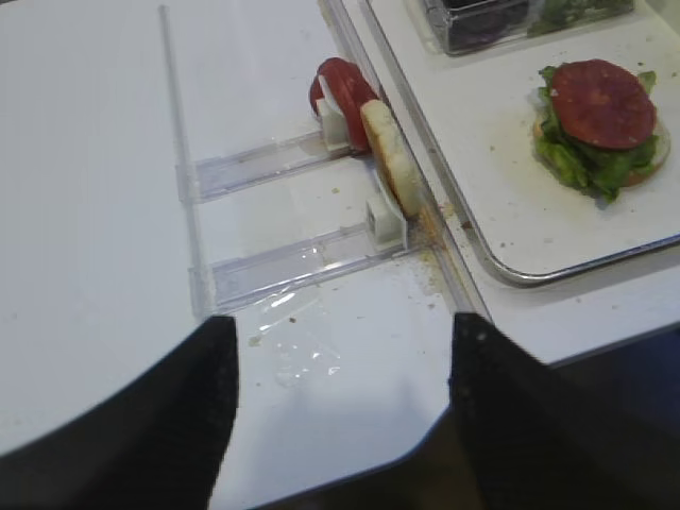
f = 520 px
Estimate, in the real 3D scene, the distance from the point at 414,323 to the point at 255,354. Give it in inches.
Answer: Straight line: 4.2 inches.
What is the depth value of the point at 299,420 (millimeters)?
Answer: I'd say 314 millimeters.
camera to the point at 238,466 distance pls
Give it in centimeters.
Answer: Somewhere near 30.4 centimeters.
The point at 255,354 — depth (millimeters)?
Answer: 340 millimeters from the camera.
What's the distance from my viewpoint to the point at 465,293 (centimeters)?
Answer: Depth: 34.6 centimeters.
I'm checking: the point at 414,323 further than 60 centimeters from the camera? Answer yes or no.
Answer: No.
